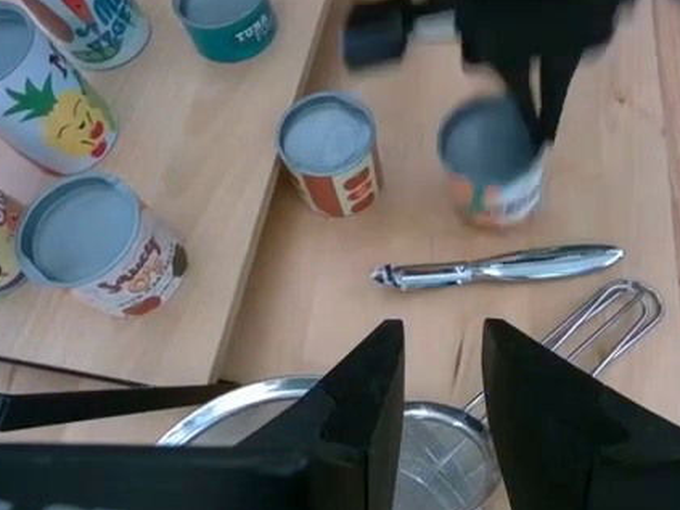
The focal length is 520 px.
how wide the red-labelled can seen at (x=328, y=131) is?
5.9 cm
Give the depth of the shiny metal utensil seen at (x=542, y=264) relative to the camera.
34.0 cm
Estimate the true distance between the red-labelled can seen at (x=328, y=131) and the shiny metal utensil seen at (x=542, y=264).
16.4 cm
